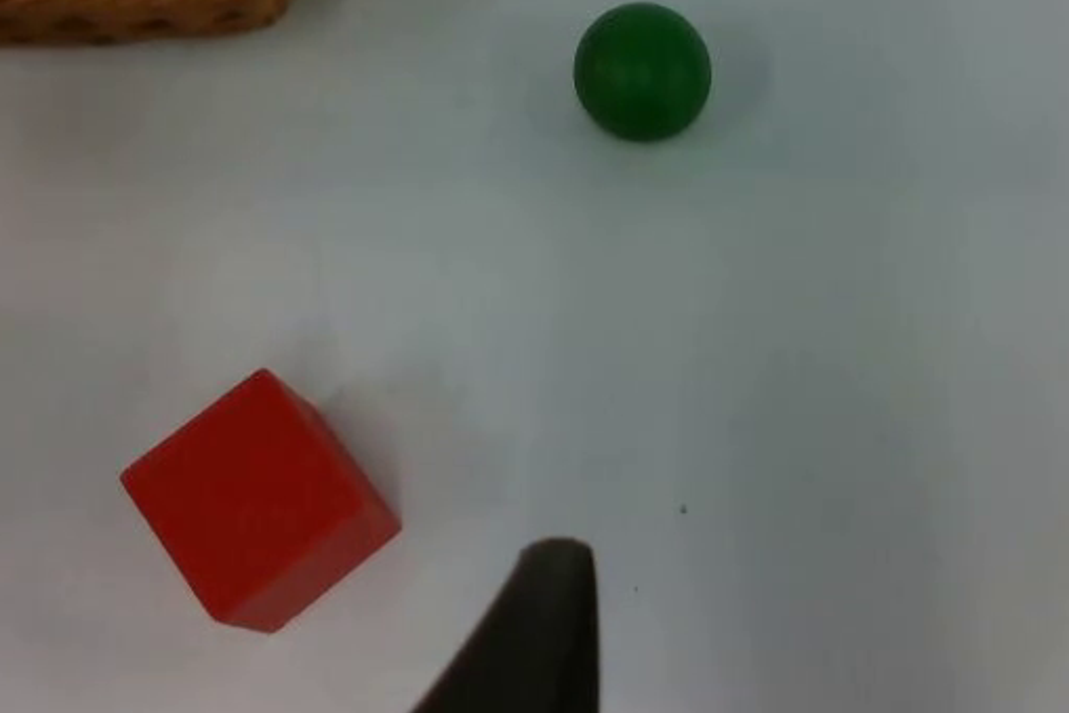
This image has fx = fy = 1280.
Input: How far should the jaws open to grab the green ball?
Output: around 4.4 cm
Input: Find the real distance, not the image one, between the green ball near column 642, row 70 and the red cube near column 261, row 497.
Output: around 16.8 cm
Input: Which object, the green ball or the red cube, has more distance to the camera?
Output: the green ball
